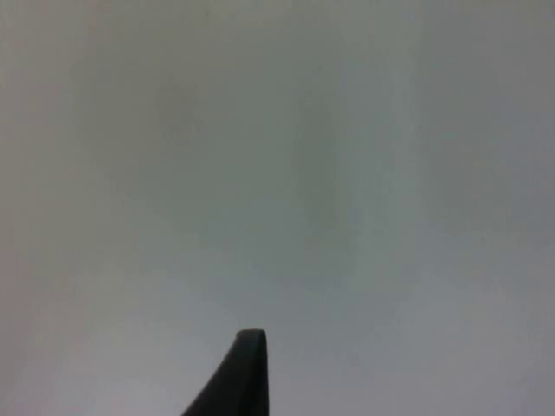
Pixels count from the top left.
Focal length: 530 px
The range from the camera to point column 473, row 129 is 31.5 cm.
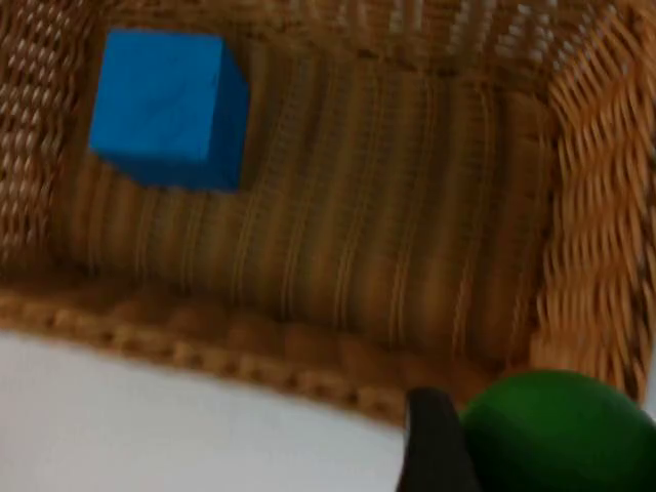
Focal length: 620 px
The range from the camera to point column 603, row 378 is 22.8 cm.
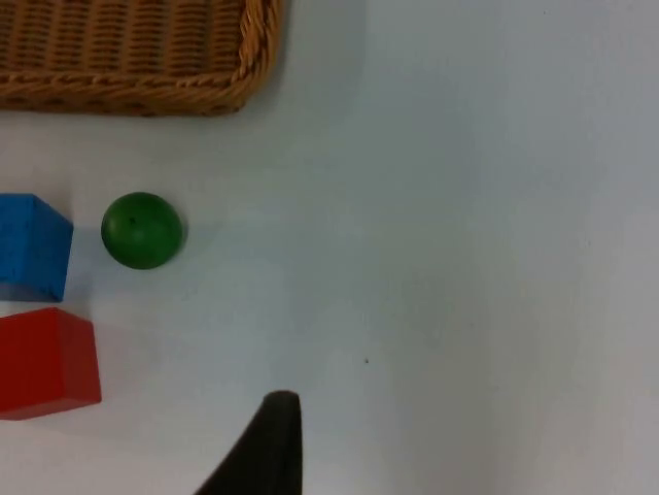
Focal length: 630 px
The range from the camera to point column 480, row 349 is 36.2 cm.
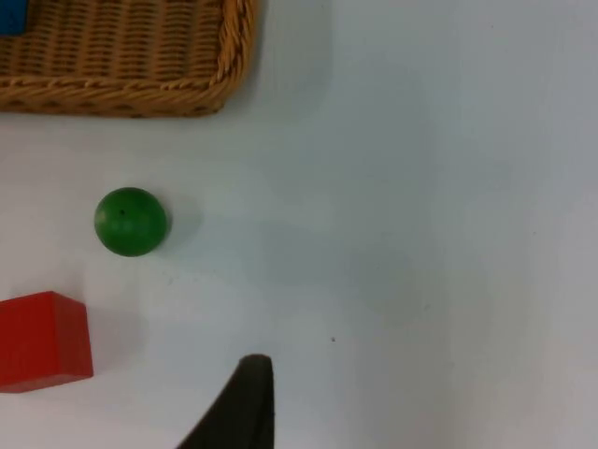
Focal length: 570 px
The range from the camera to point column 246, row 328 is 36.5 cm.
